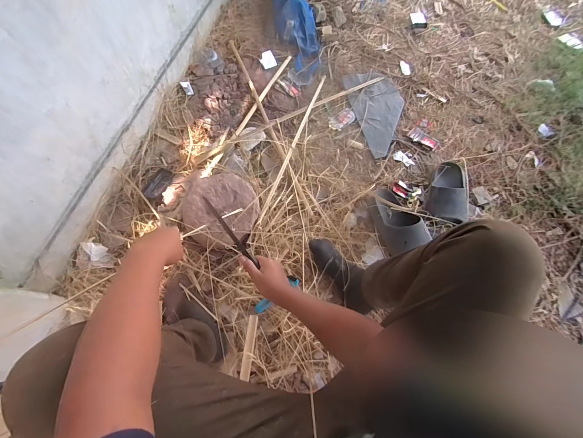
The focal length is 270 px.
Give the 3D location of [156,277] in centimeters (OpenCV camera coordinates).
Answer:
(-19.8, 8.5, 39.7)

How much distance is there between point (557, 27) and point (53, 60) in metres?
1.76

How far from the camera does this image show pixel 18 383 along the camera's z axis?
289mm

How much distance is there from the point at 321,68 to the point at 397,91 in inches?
12.28

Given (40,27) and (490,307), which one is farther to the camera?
(40,27)

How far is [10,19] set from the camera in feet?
1.50

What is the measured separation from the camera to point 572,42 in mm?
1091

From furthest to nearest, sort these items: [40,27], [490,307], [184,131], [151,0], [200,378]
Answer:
[184,131]
[151,0]
[40,27]
[490,307]
[200,378]

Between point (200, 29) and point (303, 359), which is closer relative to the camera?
point (303, 359)

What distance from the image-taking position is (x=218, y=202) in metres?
0.76

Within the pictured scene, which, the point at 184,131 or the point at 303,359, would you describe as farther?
the point at 184,131

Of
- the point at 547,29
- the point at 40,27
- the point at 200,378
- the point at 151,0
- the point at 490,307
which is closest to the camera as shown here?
the point at 200,378

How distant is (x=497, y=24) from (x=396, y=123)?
2.303 ft

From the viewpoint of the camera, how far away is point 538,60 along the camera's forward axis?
1069mm

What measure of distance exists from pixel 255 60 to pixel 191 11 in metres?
0.26

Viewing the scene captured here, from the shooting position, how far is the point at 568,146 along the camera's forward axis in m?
0.89

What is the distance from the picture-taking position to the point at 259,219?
2.648 ft

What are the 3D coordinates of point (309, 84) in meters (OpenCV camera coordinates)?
(0.071, -0.528, 1.061)

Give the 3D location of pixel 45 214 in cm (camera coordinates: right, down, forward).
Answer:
(-58.3, -1.2, 64.2)

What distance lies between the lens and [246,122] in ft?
3.19

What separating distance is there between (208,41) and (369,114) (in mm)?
680

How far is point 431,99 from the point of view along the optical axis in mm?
1039

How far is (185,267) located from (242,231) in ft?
0.63
